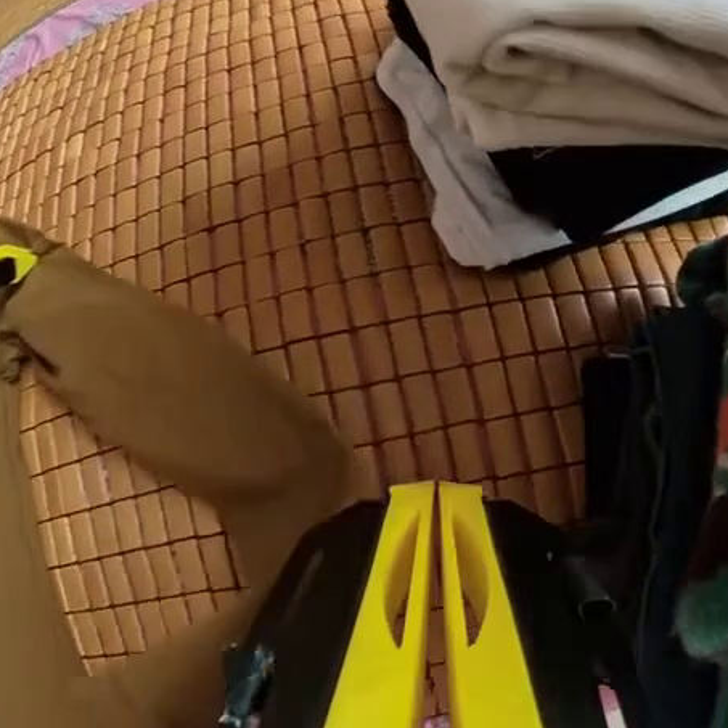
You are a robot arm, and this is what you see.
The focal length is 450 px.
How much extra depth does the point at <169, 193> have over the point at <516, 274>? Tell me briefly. Close to 0.063 m.
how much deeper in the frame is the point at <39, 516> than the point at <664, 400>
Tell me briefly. 0.135 m farther.
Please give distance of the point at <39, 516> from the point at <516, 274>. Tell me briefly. 0.403 m
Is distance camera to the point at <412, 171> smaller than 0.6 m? yes
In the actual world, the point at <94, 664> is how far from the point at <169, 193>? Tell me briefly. They're about 0.376 m apart.
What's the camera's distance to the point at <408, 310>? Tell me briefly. It's 0.297 m away.
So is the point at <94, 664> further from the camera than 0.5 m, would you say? no
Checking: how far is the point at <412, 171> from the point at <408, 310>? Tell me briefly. Estimated: 0.115 m.
